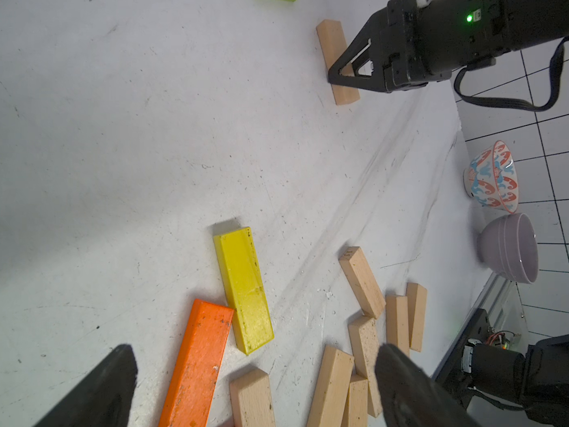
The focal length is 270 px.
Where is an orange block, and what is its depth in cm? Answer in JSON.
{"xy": [197, 368], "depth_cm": 18.8}
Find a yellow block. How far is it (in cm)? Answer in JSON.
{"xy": [234, 246], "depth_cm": 21.5}
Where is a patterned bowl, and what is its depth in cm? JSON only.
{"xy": [489, 174], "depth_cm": 45.3}
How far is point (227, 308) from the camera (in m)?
0.206
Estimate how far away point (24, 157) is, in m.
0.160
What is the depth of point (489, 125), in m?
0.559
